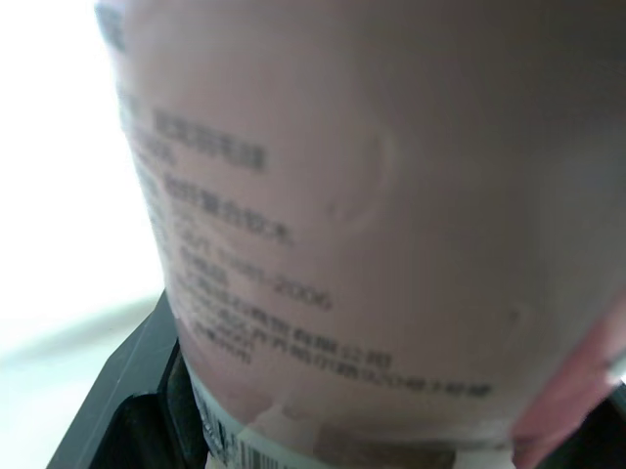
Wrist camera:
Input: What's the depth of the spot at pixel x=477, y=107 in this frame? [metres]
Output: 0.042 metres
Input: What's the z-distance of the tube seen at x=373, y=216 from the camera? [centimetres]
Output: 4.7 centimetres
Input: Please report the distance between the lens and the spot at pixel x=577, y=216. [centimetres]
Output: 4.5 centimetres
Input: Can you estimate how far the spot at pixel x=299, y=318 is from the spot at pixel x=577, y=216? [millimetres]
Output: 37 millimetres
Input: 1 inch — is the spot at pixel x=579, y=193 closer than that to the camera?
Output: no
